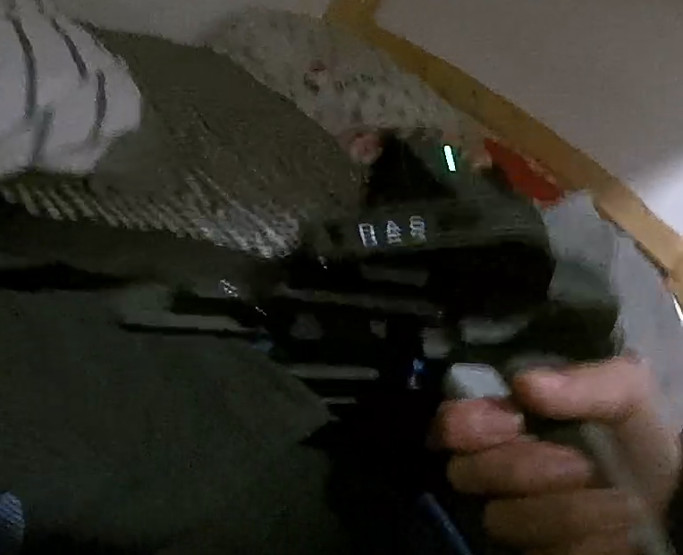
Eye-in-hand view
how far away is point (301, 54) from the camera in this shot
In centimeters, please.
112.2 centimeters
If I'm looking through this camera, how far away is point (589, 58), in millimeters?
1118 millimeters
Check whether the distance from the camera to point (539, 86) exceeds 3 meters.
no
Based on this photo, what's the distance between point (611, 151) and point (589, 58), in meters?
0.222 meters
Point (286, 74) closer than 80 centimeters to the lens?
no
